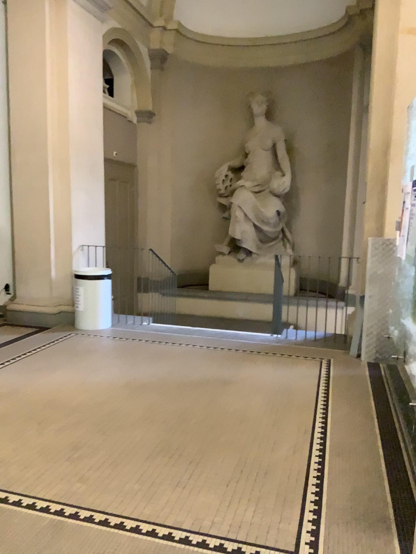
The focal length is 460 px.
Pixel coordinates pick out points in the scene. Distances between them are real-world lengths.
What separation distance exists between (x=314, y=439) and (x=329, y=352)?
6.73 feet

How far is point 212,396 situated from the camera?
3691 mm

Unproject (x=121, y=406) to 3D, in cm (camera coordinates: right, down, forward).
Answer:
(-65, 97, 344)

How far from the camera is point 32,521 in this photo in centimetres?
217

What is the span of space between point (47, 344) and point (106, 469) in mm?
2504

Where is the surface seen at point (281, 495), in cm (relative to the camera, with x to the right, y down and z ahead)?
(38, 114, 239)

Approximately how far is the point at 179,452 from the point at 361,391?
1.77 metres

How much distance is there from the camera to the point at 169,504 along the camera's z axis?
230 centimetres

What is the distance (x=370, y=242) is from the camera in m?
4.72

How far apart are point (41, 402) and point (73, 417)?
1.28 ft

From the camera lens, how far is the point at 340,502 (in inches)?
92.7

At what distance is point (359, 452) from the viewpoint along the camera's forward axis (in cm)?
283

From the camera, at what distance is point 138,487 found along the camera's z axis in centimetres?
244

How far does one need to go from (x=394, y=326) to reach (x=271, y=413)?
1.77 m

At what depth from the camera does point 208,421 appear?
3.23 metres

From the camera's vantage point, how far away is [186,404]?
3.51 metres

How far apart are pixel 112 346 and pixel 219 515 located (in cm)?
294

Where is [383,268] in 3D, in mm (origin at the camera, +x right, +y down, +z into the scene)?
(1738, -70, 4621)
